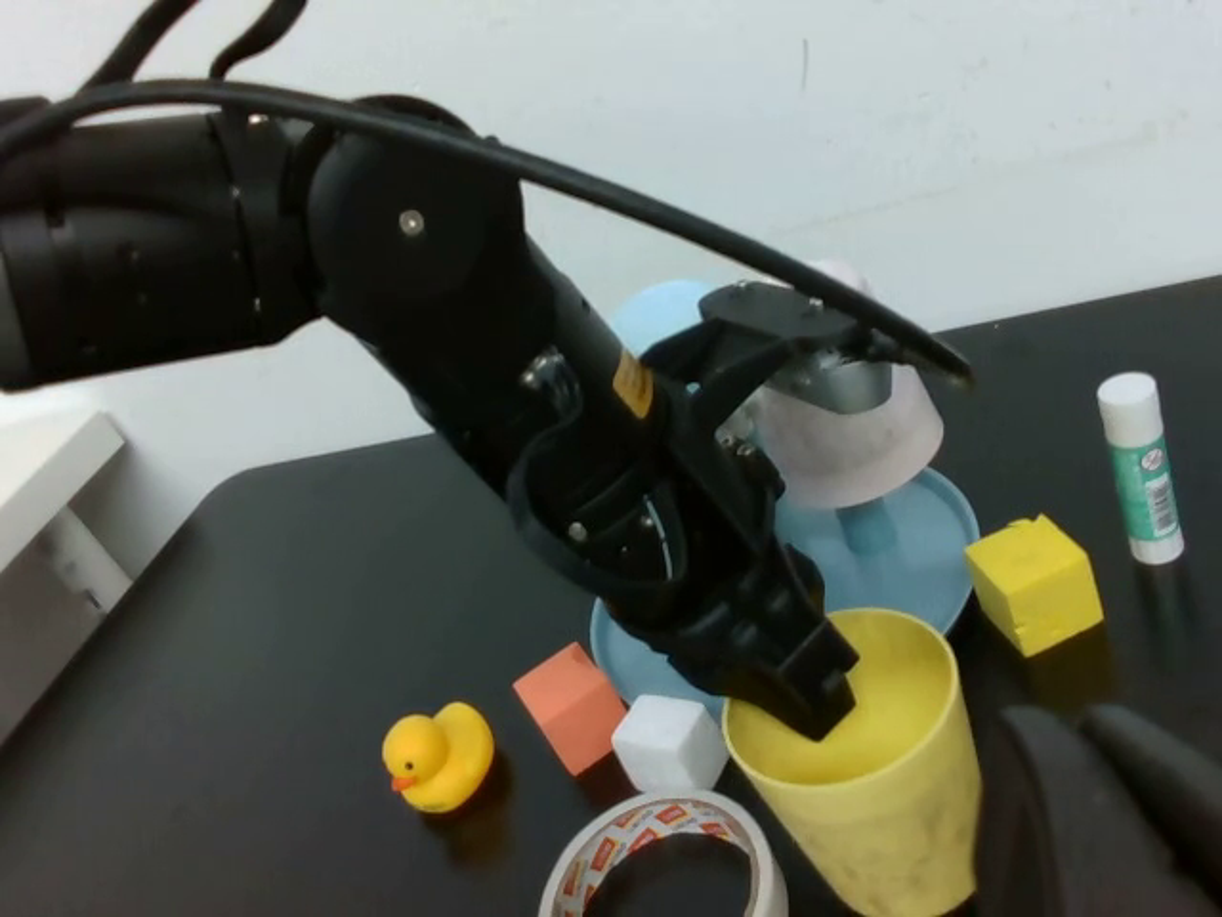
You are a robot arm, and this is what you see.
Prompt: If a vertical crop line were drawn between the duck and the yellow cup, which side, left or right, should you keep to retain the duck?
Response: left

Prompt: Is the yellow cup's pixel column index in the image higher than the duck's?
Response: yes

